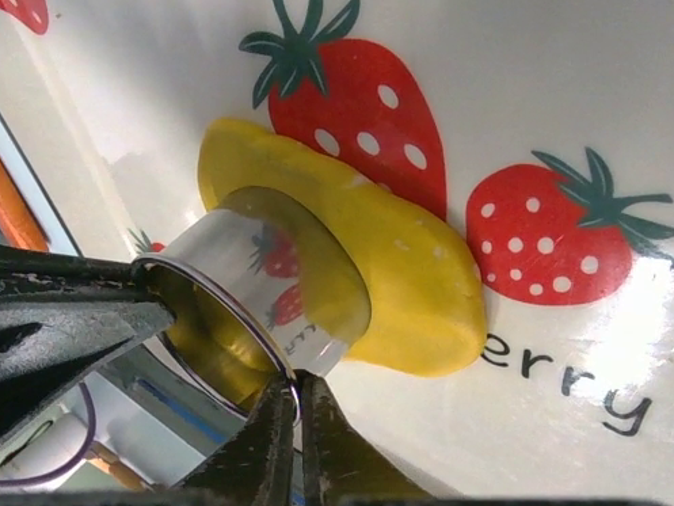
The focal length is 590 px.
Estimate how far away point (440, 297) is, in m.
0.133
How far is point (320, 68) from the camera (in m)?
0.120
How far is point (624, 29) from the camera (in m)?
0.079
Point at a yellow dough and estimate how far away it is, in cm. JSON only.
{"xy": [422, 341], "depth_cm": 15.1}
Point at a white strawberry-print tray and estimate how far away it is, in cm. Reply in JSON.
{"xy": [625, 130], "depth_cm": 8.7}
